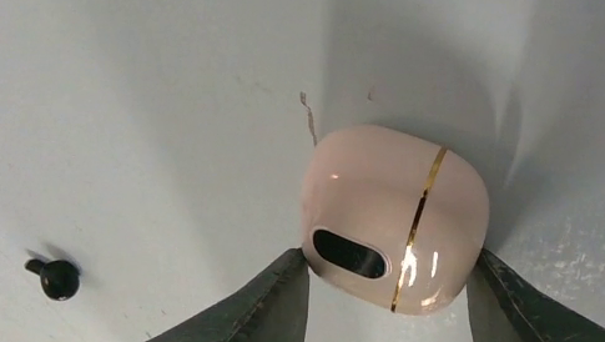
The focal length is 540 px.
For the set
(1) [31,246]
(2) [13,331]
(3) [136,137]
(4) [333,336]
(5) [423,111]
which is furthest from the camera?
(2) [13,331]

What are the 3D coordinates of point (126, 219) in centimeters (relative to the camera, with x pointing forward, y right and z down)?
(21.3, -6.4, 1.8)

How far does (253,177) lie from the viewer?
16.2 cm

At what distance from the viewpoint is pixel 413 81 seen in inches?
4.52

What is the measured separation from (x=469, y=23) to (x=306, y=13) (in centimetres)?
3.5

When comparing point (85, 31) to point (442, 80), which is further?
point (85, 31)

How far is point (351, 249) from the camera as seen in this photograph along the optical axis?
122mm

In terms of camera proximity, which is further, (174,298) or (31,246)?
(31,246)

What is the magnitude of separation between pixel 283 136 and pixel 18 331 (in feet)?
1.056

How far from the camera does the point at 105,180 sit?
0.200 m

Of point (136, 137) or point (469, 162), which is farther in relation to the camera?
point (136, 137)

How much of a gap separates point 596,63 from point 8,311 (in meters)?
0.369

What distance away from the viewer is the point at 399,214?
113 millimetres

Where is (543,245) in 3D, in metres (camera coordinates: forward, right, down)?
(0.128, 0.061, 0.019)

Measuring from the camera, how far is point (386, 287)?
12.1 cm

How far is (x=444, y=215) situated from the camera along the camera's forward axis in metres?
0.112

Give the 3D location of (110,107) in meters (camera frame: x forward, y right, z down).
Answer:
(0.170, -0.055, -0.018)

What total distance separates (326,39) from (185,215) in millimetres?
98

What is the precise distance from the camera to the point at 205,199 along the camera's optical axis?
0.181m

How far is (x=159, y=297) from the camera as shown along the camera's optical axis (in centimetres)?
25.1

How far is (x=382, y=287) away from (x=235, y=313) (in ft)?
0.127

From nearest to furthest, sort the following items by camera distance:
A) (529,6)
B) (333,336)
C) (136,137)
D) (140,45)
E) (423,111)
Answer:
1. (529,6)
2. (423,111)
3. (140,45)
4. (136,137)
5. (333,336)

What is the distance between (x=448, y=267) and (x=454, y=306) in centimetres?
5.3
